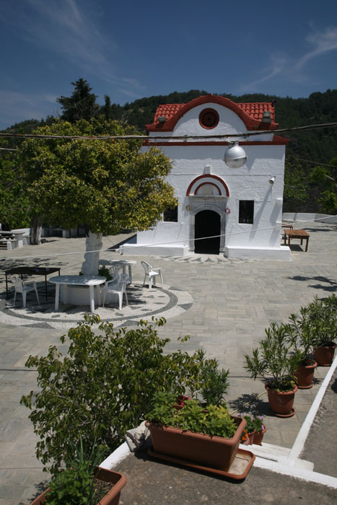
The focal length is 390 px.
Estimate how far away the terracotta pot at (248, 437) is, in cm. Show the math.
Endpoints: (246, 431), (246, 445)
Actual span: about 14.4 cm
Span in the image = 445 - 431 = 14 px
Distance = focal length * actual span / span in the image = 390 * 14.4 / 14 = 401.1 cm
